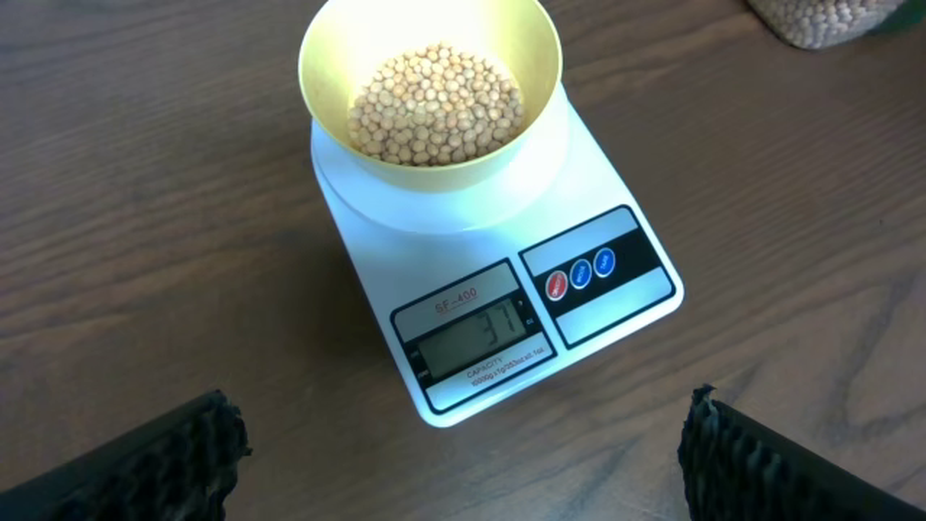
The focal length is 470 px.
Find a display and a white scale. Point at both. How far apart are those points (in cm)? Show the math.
Display: pixel (489, 327), depth ≈ 23.5 cm
White scale: pixel (515, 269), depth ≈ 24.2 cm
Difference in the image plane ≈ 3.2 cm
Depth difference = 24.2 − 23.5 = 0.7 cm
Straight-line distance = √(difference in the image plane² + depth difference²) = √(3.2² + 0.7²) = 3.3 cm
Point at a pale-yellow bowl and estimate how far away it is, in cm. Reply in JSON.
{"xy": [362, 31], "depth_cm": 23.7}
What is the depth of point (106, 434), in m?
0.233
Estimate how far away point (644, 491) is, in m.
0.226
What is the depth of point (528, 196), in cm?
24.2
